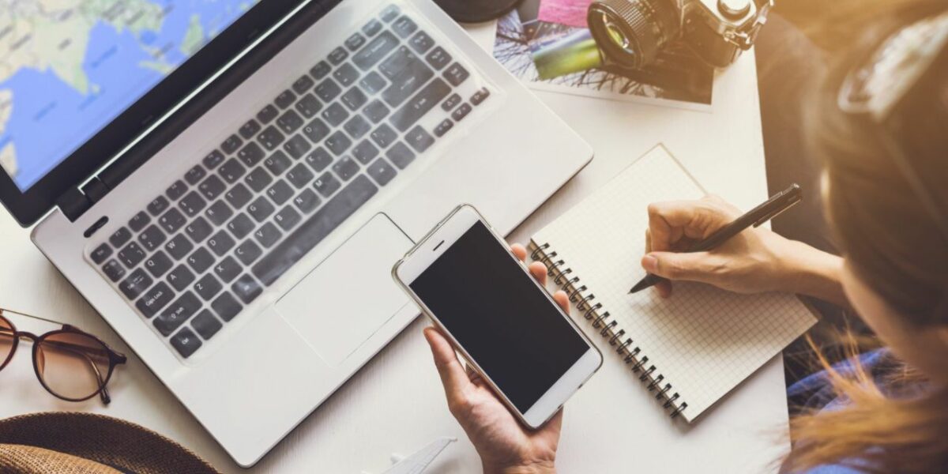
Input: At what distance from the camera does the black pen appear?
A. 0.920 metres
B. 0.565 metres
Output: A.
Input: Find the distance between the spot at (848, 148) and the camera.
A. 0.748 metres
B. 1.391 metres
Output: A.
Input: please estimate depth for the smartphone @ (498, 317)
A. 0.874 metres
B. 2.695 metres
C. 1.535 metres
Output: A.
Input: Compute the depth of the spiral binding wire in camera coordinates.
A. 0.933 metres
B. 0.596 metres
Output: A.
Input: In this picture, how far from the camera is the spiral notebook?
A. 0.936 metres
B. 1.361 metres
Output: A.
